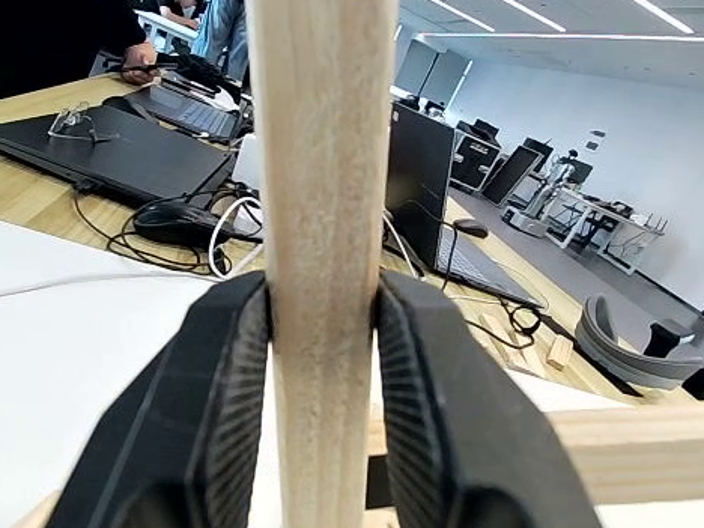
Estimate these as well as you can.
What's the distance from my viewpoint to the wooden leg located at <316, 92>, in mm? Tell me briefly. I'd estimate 77 millimeters.
camera to the surface at <285, 388> distance pls
(Unit: mm) Tell me briefly. About 98 millimeters.
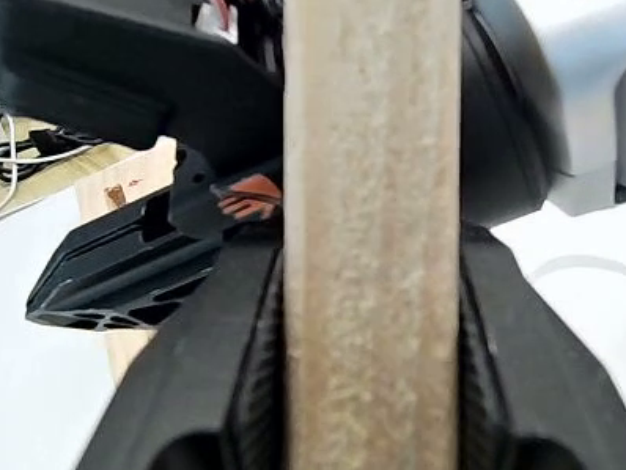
What's the distance from my viewpoint to the surface at <49, 47>, in mm? Tell me briefly. I'd estimate 68 millimeters.
camera to the leg located at <371, 58> distance pls
(Unit: mm) Tell me briefly. About 63 millimeters.
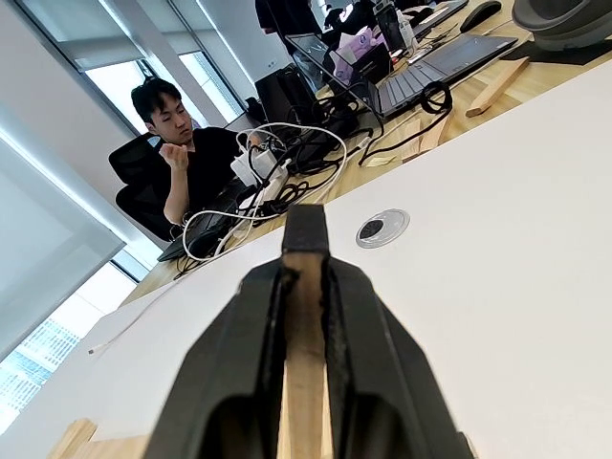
What's the distance from my viewpoint to the surface at <2, 145>, in mm? Tell me briefly. I'd estimate 1512 millimeters.
camera to the crossbar located at <303, 315> distance pls
(Unit: mm) Tell me briefly. About 85 millimeters.
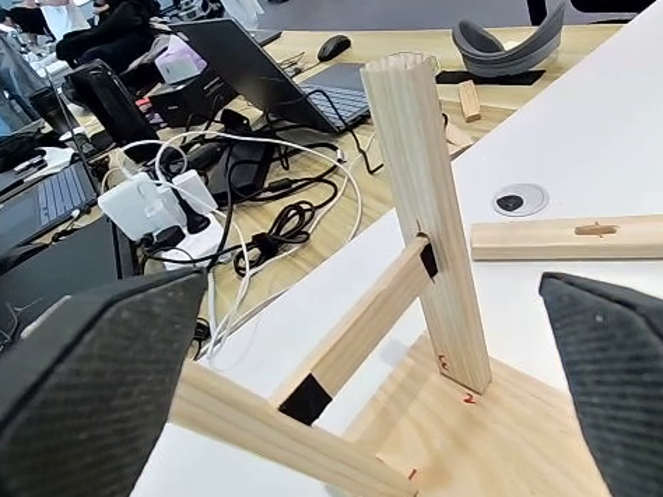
What's the distance from my viewpoint to the laptop located at <279, 70>, in mm? Tell me briefly. I'd estimate 687 millimeters.
camera to the surface at <112, 345> distance pls
(Unit: mm) Tell me briefly. About 68 millimeters.
